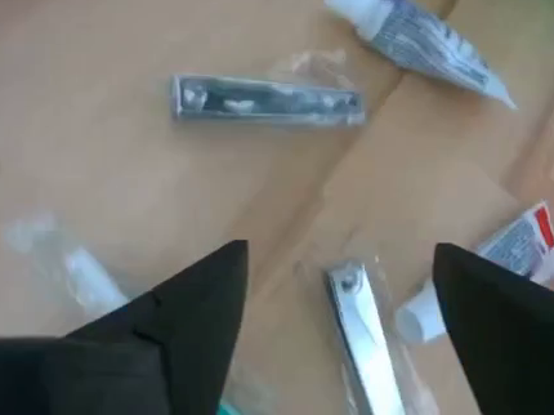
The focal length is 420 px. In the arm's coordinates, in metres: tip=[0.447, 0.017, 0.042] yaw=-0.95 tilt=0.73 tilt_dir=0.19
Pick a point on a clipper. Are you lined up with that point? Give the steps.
Clipper: pixel (352, 318)
Where the gripper would land, going straight down: (290, 273)
Gap right in the image: about 0.023 m
Gap up in the image: about -0.016 m
Image right, in the arm's axes = (cos(yaw), sin(yaw)) = (cos(-0.95), sin(-0.95)) = (0.582, -0.813)
Image up, in the arm's axes = (-sin(yaw), cos(yaw)) = (0.813, 0.582)
Move = gap right * image right + gap up * image up = 0.023 * (0.582, -0.813) + (-0.016) * (0.813, 0.582) = (0.000, -0.028) m
New position = tip + move = (0.447, 0.017) + (0.000, -0.028) = (0.447, -0.011) m
Length of the move = sqrt(0.000^2 + (-0.028)^2) = 0.028 m
Lined up (within 0.02 m)? 0.028 >= 0.02, so no
